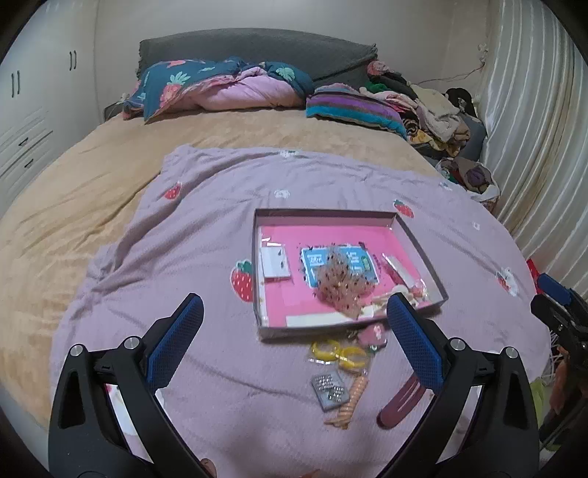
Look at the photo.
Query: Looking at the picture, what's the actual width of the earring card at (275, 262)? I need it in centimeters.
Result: 4.1 cm.
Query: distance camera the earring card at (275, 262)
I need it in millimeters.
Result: 353 mm.
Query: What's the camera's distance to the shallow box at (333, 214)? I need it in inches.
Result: 17.4 in.
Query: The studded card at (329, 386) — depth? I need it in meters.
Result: 0.218 m.
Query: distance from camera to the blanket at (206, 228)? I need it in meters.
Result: 0.388 m.
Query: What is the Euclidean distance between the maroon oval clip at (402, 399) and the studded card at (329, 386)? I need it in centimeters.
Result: 10.1 cm.
